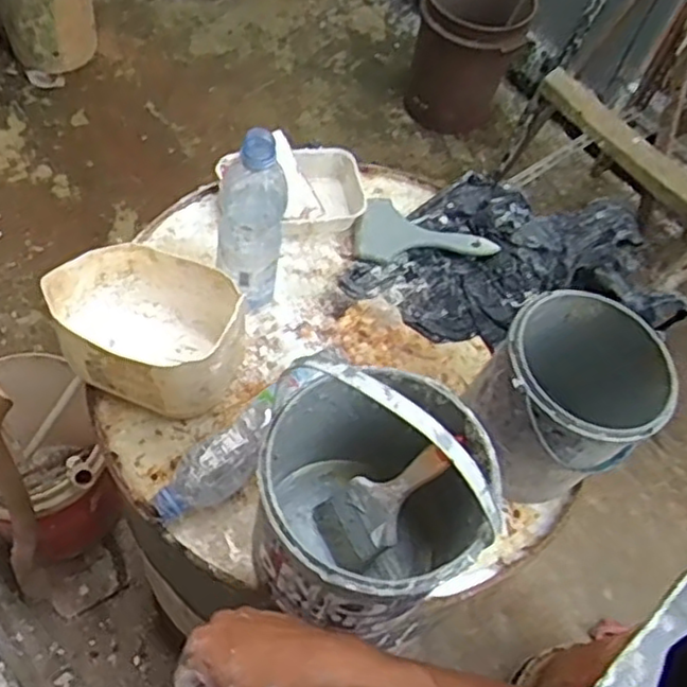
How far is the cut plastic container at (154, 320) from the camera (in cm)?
73.6
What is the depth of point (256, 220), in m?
0.72
